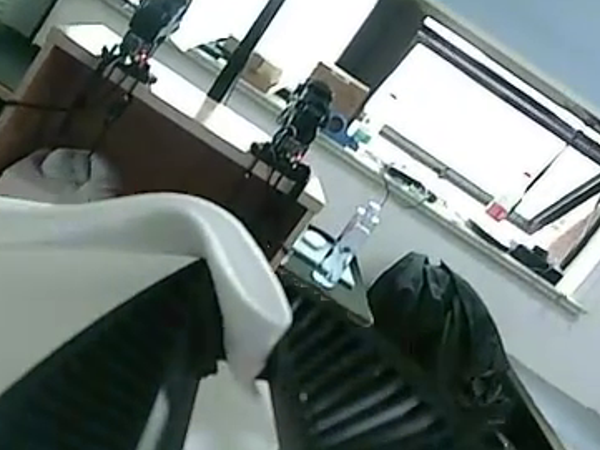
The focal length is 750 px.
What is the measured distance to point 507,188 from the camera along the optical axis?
8.298 ft

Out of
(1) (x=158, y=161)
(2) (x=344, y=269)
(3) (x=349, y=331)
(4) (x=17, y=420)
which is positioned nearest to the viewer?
(4) (x=17, y=420)

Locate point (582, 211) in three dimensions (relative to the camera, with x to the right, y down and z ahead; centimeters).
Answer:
(94.6, -4.7, 254.4)

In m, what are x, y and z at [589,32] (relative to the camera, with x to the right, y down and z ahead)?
(0.892, -0.595, 2.301)

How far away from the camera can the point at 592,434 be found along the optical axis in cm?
233.7

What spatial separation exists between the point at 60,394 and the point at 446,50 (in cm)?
245.9

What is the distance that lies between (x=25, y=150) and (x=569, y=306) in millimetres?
1832

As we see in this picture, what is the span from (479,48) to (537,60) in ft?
0.595

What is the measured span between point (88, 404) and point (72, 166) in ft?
5.335

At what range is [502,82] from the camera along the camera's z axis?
242.7 centimetres

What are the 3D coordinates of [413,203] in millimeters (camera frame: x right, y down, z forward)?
(375, -72, 2493)

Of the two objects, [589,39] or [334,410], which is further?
[589,39]

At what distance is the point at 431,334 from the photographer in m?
2.093

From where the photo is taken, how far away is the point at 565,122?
2.452 metres

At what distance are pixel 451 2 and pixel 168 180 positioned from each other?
1.152 metres

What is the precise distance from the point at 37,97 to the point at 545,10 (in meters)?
1.563

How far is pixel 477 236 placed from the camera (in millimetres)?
2517

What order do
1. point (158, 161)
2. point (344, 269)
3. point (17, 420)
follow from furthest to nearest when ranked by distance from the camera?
point (344, 269) > point (158, 161) > point (17, 420)

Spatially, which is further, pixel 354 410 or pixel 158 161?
pixel 158 161

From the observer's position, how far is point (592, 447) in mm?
2213

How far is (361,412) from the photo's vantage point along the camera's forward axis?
87 millimetres

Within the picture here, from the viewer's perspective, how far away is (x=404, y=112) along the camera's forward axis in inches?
98.13
